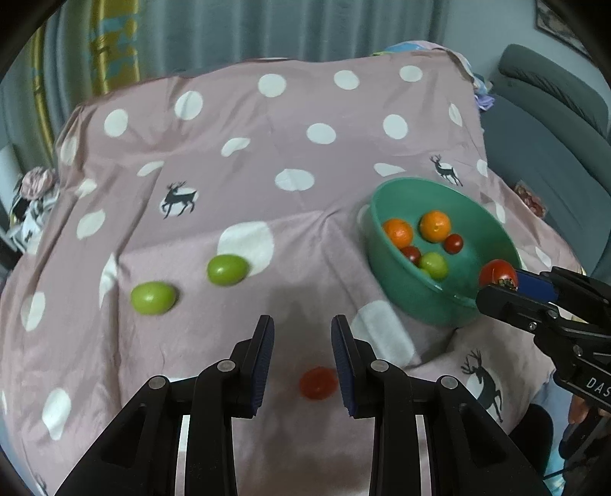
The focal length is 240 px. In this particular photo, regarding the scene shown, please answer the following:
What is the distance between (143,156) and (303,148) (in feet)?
1.236

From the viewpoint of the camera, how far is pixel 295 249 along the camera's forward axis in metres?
0.270

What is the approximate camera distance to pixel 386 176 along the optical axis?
418 millimetres

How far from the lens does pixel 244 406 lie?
6.6 cm

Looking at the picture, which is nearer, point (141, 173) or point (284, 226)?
point (284, 226)

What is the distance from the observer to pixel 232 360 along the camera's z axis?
0.265ft

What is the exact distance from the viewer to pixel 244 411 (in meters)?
0.067

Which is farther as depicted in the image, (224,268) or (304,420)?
(224,268)

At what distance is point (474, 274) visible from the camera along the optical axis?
0.273 meters

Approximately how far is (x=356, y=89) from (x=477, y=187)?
1.358ft

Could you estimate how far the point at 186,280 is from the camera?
0.799ft

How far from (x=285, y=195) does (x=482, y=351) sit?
34.9 cm

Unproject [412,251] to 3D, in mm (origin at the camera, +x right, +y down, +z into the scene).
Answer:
(133, -11, 266)

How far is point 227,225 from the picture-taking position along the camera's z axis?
0.992 ft

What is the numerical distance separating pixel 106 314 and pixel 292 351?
0.198m

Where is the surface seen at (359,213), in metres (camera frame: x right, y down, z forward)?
(0.081, -0.068, 0.326)

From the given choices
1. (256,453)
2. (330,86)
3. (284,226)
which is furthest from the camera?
(330,86)

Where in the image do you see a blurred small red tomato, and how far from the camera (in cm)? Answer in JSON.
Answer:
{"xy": [317, 383], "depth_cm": 16.7}
